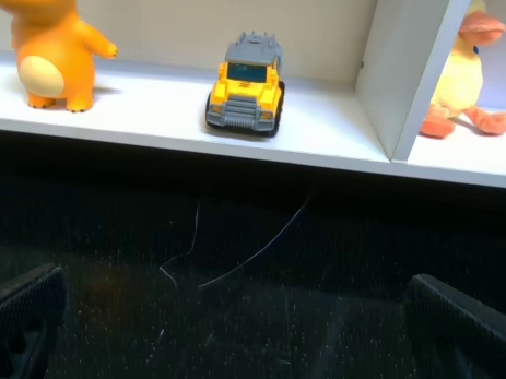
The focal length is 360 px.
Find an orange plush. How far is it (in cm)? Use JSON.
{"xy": [57, 40], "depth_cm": 29.9}
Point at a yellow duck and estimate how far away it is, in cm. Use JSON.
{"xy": [456, 96], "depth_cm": 32.6}
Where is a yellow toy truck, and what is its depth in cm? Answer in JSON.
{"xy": [247, 95], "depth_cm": 27.9}
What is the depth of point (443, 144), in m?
0.312
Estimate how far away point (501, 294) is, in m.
0.290
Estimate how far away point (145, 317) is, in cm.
26.1
